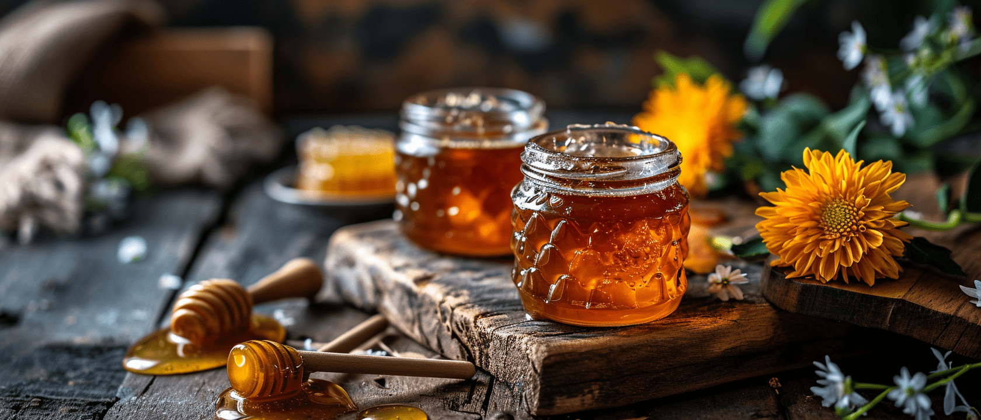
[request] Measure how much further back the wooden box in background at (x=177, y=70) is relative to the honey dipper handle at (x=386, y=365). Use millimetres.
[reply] 505
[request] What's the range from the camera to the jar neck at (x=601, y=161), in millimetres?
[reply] 516
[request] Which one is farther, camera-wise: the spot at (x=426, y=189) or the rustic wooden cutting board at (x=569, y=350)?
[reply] spot at (x=426, y=189)
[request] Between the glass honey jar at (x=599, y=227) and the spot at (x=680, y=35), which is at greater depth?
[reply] spot at (x=680, y=35)
